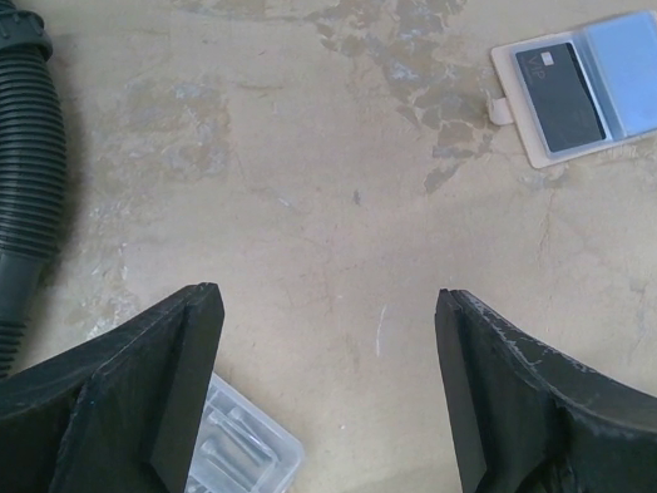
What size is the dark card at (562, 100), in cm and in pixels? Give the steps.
Actual size ≈ 8.4 cm
Edge pixels: (544, 48), (578, 145)
Apparent size = √((578 − 544)² + (145 − 48)²) = 103 px
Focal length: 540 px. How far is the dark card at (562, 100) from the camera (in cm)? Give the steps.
Distance from the camera = focal length × actual size ÷ apparent size = 540 × 8.4 ÷ 103 = 44.0 cm
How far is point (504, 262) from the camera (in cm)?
40.7
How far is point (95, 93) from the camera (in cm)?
39.4
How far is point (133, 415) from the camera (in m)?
0.091
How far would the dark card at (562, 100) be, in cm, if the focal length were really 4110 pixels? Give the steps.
Distance from the camera = focal length × actual size ÷ apparent size = 4110 × 8.4 ÷ 103 = 335.2 cm
